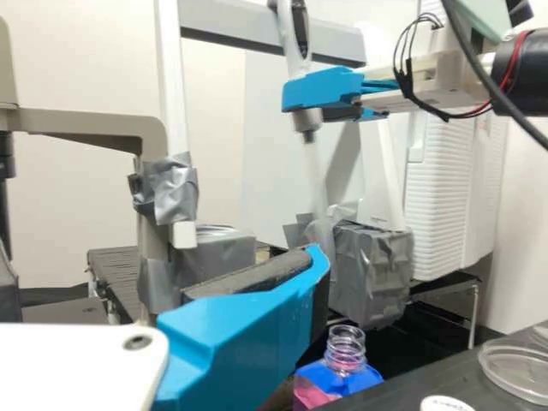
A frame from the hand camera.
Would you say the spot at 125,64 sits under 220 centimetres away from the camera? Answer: yep
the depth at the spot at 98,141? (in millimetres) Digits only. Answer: 344
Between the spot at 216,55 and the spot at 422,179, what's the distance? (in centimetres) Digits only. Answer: 83.0
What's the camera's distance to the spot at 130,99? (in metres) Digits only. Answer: 1.023
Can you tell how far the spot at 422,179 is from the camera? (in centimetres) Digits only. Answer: 50.5
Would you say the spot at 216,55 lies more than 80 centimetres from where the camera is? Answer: yep
